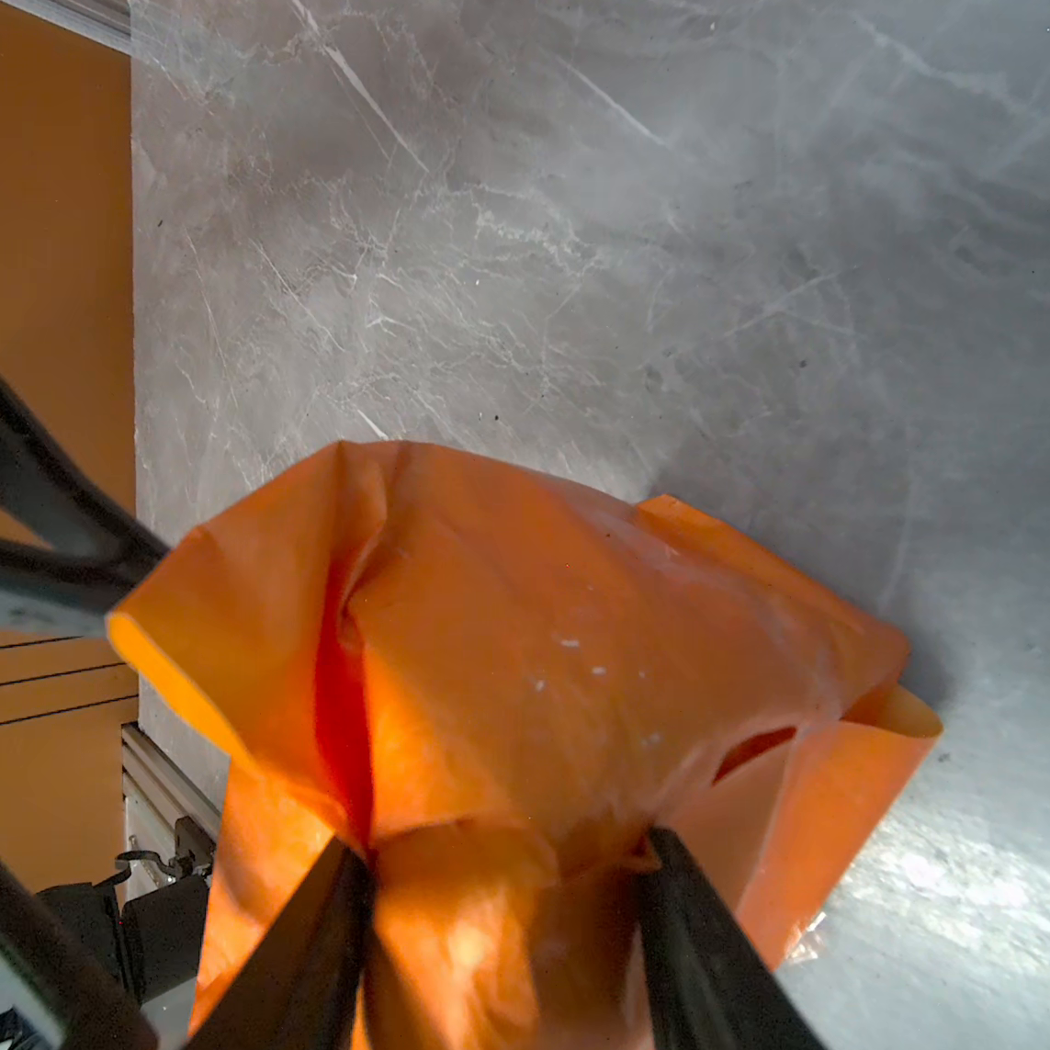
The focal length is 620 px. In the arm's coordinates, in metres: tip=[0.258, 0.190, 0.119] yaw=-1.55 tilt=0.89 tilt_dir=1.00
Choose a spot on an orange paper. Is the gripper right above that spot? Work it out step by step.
Orange paper: at (494, 669)
Spot straight below the gripper: (506, 865)
Gap right in the image ≈ 0.003 m
Gap up in the image ≈ 0.030 m
Image right, in the arm's axes = (cos(yaw), sin(yaw)) = (cos(-1.55), sin(-1.55)) = (0.021, -1.000)
Image up, in the arm's axes = (-sin(yaw), cos(yaw)) = (1.000, 0.021)
Move = gap right × image right + gap up × image up = 0.003 × (0.021, -1.000) + 0.030 × (1.000, 0.021) = (0.030, -0.002) m
Target = tip + move = (0.258, 0.190) + (0.030, -0.002) = (0.288, 0.188) m
Distance to move = √(0.030² + (-0.002)²) = 0.030 m
Lined up (within 0.02 m)? 0.030 ≥ 0.02, so no
